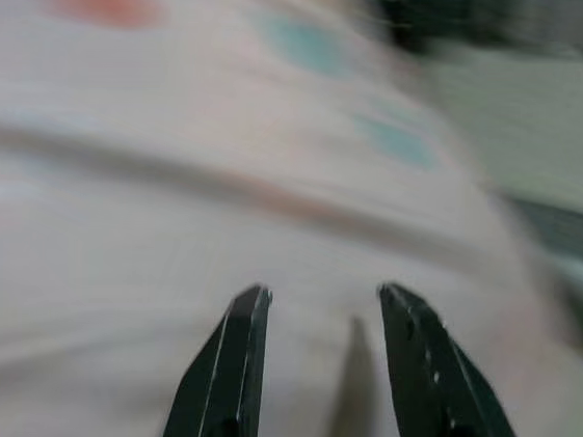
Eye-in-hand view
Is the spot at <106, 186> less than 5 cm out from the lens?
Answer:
No
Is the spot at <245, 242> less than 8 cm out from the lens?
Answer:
No
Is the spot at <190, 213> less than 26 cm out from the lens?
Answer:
Yes
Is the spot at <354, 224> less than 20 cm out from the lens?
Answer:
Yes
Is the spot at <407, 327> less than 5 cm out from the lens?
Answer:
No
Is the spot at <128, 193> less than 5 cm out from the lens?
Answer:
No
